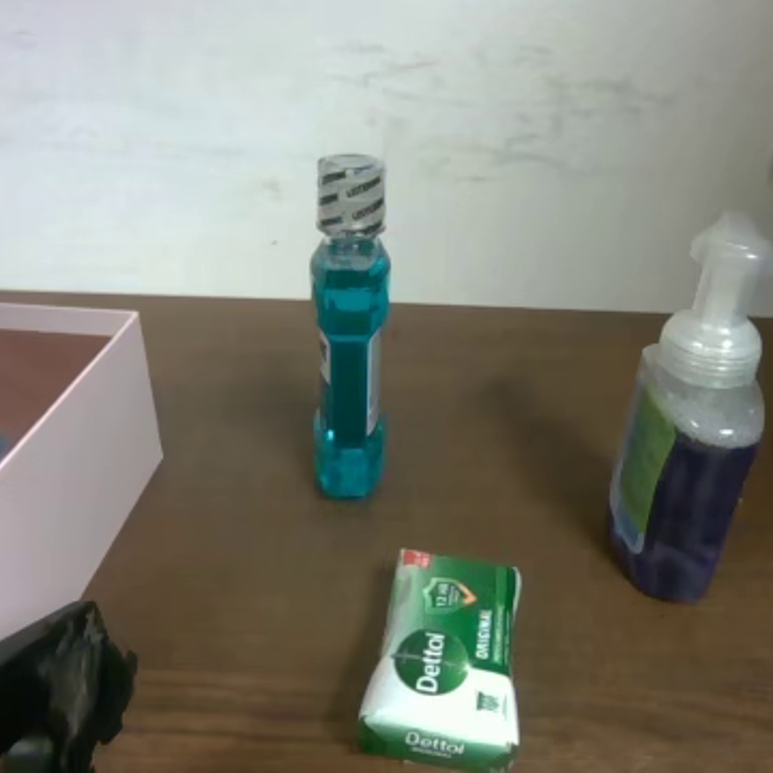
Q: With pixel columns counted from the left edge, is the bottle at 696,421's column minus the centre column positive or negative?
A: positive
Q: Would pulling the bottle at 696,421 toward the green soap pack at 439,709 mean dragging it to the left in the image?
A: yes
